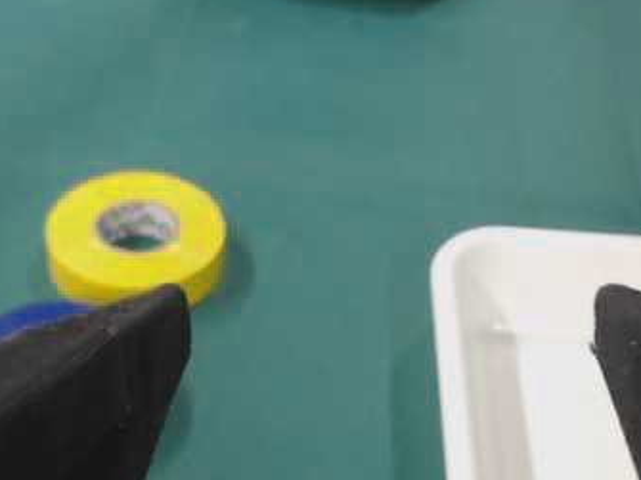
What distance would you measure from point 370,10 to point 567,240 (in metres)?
0.25

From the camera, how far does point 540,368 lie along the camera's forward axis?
498mm

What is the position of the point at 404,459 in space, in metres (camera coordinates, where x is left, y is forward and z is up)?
(-0.031, 0.458, -0.082)

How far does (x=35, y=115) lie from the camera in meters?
0.61

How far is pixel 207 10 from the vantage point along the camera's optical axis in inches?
27.29

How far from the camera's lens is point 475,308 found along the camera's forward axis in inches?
19.82

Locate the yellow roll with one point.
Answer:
(134, 234)

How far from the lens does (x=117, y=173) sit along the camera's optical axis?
1.893 feet

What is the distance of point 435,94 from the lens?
2.123ft

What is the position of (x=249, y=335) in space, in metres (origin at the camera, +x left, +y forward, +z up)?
(0.028, 0.503, -0.039)

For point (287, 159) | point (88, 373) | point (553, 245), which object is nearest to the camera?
point (88, 373)

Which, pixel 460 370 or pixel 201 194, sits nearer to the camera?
pixel 460 370

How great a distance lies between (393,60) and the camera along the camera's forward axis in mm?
668

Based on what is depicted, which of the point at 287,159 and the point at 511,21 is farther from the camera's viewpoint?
the point at 511,21

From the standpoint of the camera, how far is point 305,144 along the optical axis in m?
0.60

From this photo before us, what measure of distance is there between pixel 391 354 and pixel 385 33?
0.25 metres

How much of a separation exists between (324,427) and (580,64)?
305 mm

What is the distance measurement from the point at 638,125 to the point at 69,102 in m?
0.29
